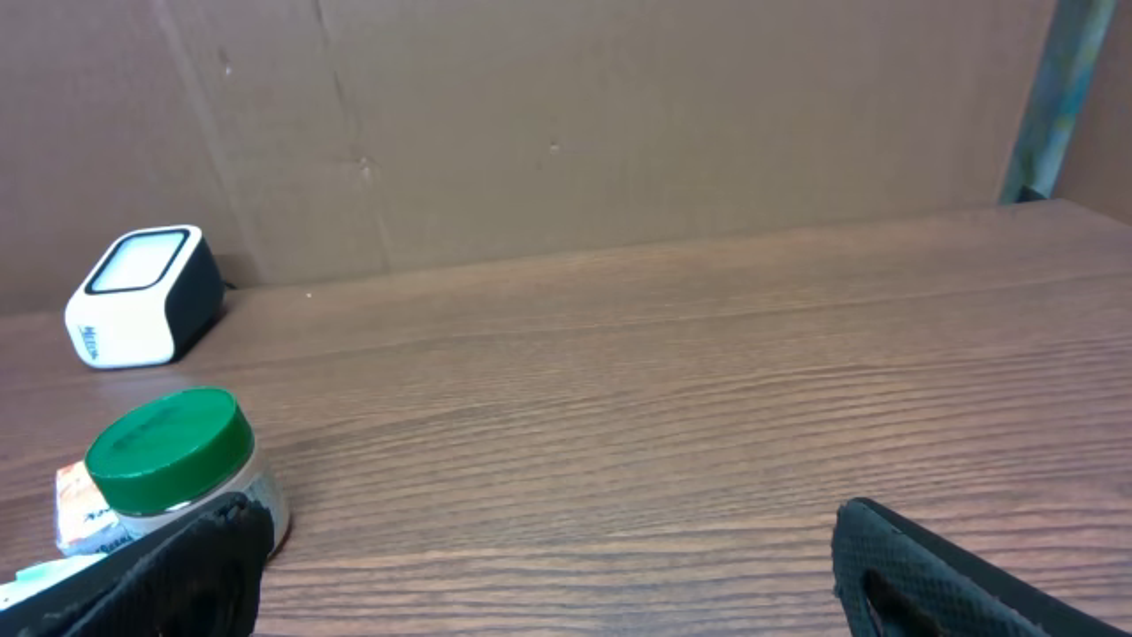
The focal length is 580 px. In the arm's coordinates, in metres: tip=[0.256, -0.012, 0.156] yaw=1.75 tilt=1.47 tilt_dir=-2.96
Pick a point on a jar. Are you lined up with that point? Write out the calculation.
Jar: at (174, 457)
Where the gripper would land if lowered vertically: below the image
Gap right in the image ≈ -0.186 m
Gap up in the image ≈ 0.125 m
Image right, in the arm's axes = (cos(yaw), sin(yaw)) = (cos(1.75), sin(1.75)) = (-0.178, 0.984)
Image up, in the arm's axes = (-sin(yaw), cos(yaw)) = (-0.984, -0.178)
Move = gap right · image right + gap up · image up = -0.186 · (-0.178, 0.984) + 0.125 · (-0.984, -0.178) = (-0.090, -0.205) m
New position = tip + move = (0.256, -0.012) + (-0.090, -0.205) = (0.166, -0.217) m
Length of the move = √((-0.090)² + (-0.205)²) = 0.224 m
Lined up (within 0.02 m)? 0.224 ≥ 0.02, so no
